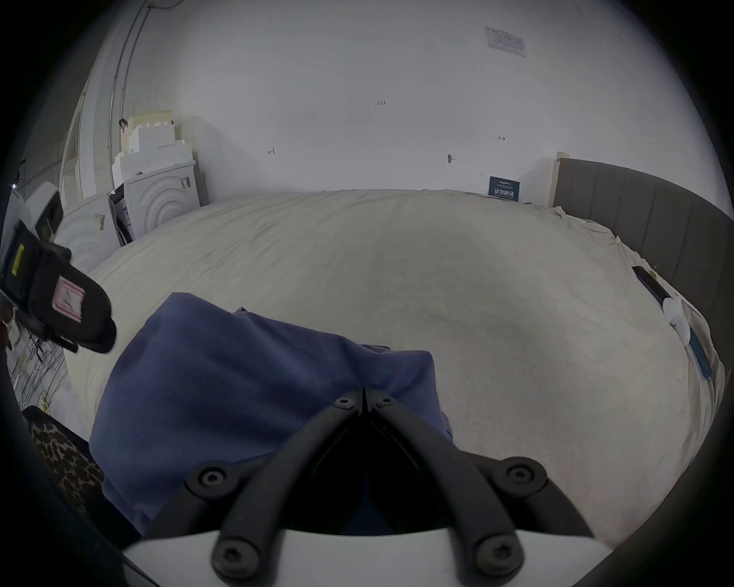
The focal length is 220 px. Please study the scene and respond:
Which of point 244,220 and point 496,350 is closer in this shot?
point 496,350

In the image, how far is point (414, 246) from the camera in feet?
1.054

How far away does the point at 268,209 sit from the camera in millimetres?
619

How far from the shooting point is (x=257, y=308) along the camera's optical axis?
0.670 ft

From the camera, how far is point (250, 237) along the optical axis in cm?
38.7

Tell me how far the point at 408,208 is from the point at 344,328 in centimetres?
44.5

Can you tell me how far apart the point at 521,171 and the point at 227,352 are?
1.327 metres

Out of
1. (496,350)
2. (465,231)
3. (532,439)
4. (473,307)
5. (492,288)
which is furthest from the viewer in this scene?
(465,231)

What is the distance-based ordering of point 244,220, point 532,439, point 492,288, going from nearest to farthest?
point 532,439
point 492,288
point 244,220

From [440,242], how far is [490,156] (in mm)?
933

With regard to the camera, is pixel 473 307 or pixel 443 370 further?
pixel 473 307

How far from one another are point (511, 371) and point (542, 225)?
563 mm

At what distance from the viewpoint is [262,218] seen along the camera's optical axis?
0.502 metres

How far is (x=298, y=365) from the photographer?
0.446ft

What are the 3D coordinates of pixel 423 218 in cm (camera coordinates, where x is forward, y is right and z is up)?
(44.6, 12.2, 16.5)

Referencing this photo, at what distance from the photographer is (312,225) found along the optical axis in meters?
0.421

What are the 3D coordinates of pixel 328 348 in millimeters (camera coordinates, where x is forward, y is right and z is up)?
(140, -25, -36)

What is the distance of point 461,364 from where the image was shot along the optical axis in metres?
0.149

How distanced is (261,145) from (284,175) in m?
0.258

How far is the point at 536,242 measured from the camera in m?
0.353

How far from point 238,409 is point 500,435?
0.169m

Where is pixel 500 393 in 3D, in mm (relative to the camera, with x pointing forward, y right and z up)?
(126, 94, -70)

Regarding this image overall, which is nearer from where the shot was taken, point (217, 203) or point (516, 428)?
point (516, 428)
